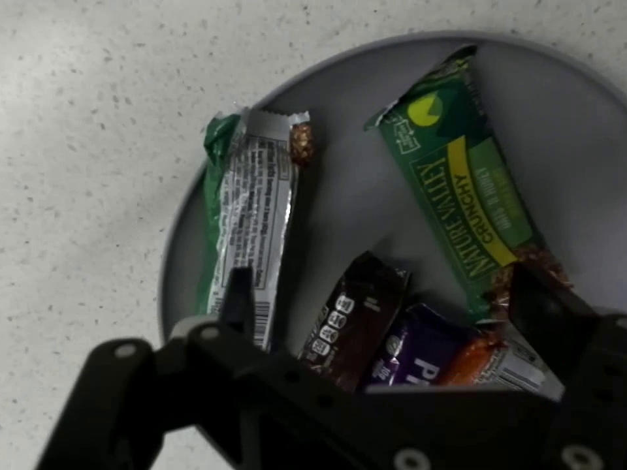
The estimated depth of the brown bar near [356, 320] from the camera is 22.7 centimeters.
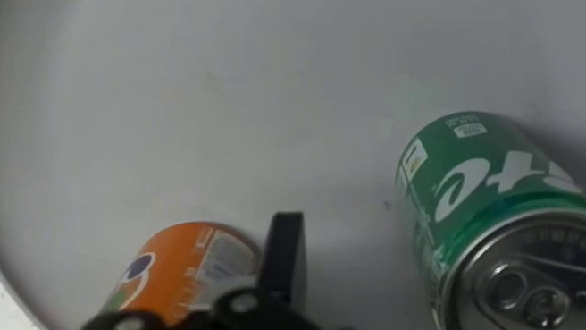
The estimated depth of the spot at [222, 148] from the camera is 26.3 centimeters.
